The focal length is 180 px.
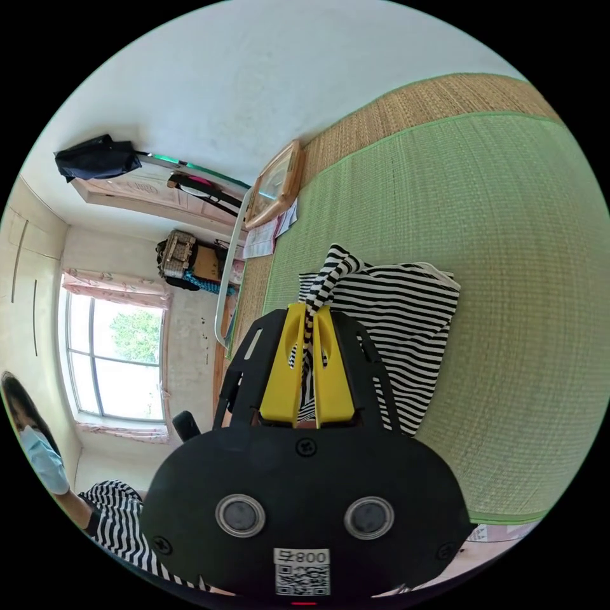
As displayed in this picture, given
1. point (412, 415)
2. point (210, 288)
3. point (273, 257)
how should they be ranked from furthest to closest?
point (210, 288), point (273, 257), point (412, 415)

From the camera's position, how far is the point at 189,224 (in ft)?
5.678

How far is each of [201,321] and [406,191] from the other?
344.4 cm

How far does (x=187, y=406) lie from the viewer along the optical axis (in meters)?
2.877

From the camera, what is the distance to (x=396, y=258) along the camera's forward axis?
0.326 meters

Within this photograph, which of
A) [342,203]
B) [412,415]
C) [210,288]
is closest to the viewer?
[412,415]

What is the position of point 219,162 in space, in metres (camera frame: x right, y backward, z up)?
(-0.565, -0.819, 0.935)

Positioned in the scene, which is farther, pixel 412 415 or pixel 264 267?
pixel 264 267

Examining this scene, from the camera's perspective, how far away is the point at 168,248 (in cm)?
182.9

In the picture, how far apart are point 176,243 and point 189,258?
0.267 metres

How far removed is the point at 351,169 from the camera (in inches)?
17.19

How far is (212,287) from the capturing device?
251.4cm

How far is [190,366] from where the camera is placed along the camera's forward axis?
2895 millimetres

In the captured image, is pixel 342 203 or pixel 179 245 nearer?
pixel 342 203

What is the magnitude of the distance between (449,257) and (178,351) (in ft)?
12.211

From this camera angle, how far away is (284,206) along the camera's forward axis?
66.8cm

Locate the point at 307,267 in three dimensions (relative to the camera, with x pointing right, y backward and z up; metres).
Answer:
(-0.002, -0.542, 0.131)

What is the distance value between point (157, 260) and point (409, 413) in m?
3.150

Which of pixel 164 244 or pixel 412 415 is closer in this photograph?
pixel 412 415

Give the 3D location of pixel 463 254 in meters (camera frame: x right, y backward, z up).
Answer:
(0.261, -0.222, 0.093)

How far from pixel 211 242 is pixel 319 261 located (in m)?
2.414

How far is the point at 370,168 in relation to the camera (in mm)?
382

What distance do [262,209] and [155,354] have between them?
3.464 meters
